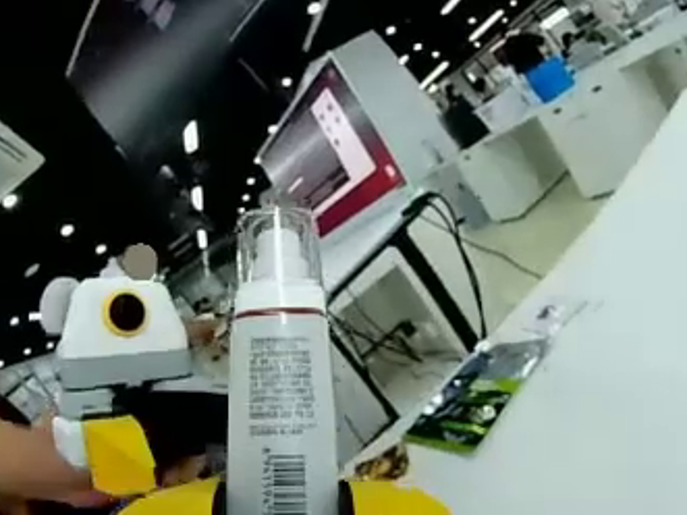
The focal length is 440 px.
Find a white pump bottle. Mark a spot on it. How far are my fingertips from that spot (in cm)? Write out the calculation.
Where the fingertips would meet: at (318, 470), depth ≈ 12.8 cm
White pump bottle: at (279, 424), depth ≈ 11.0 cm
Forward = object depth − fingertip depth = 11.0 − 12.8 = -1.8 cm
Right of the fingertips ≈ -1.2 cm
Down from the fingertips ≈ -2.1 cm
Straight-line distance = √(forward² + right² + down²) = √((-1.8)² + (-1.2)² + (-2.1)²) = 3.0 cm
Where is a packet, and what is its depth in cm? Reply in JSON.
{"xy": [484, 401], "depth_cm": 38.6}
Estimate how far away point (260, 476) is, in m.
0.10
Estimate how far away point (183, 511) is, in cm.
9.3
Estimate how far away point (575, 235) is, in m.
2.32
